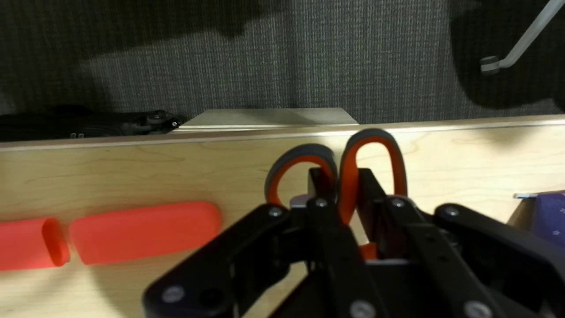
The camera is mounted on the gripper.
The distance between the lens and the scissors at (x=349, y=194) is 6 inches.
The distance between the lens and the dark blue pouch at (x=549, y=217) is 9 inches.
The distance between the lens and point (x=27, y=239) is 10 inches.
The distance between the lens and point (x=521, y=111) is 42 inches.
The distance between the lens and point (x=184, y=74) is 40 inches.
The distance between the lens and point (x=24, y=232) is 10 inches.
